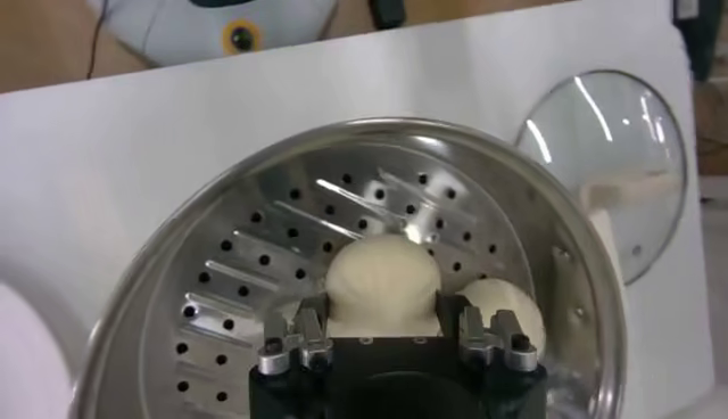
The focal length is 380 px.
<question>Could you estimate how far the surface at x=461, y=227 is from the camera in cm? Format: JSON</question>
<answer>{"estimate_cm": 27.3}</answer>
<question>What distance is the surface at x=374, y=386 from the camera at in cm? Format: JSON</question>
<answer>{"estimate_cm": 13.3}</answer>
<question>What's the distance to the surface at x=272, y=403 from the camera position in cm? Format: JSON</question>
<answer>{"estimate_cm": 12.9}</answer>
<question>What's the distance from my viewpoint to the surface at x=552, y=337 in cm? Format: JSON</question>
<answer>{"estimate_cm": 27.5}</answer>
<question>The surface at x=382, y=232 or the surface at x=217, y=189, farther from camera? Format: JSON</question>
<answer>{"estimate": "surface at x=382, y=232"}</answer>
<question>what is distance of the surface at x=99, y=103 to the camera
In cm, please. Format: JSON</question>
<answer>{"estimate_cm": 33.2}</answer>
